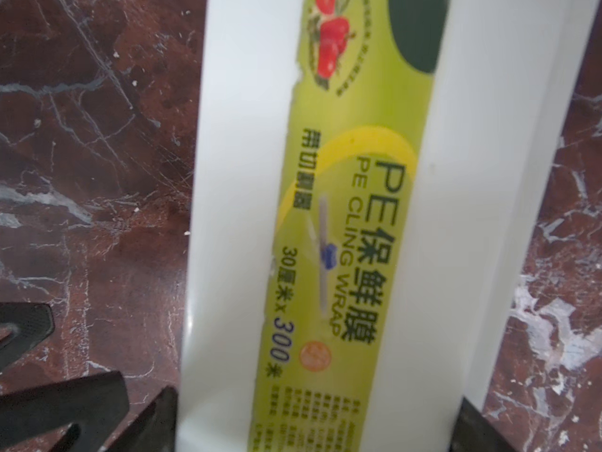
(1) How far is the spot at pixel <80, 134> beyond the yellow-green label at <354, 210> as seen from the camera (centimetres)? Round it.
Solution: 10 centimeters
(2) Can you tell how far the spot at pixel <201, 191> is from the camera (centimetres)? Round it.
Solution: 8 centimeters
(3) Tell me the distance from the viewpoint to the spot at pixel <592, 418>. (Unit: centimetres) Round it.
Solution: 17 centimeters
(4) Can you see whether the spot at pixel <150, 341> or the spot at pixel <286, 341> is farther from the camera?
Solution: the spot at pixel <150, 341>
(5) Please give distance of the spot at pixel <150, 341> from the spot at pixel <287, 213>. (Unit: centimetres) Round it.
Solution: 16 centimeters
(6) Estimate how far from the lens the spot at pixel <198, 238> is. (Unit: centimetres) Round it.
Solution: 8 centimeters
